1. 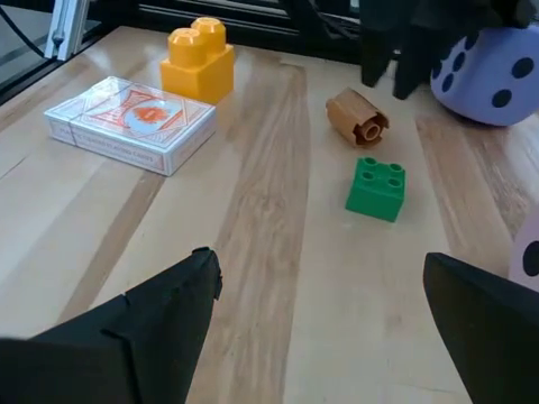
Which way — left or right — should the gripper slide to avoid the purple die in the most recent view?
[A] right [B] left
B
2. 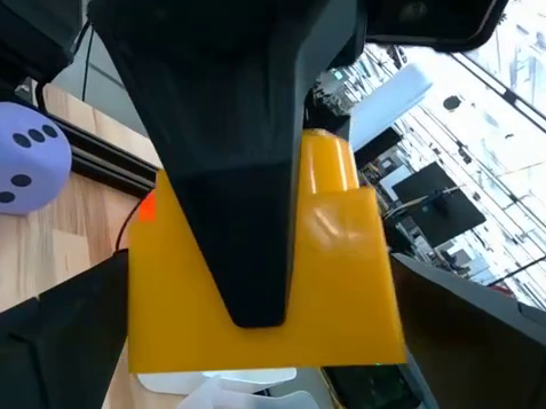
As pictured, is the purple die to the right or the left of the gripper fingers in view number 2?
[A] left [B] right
A
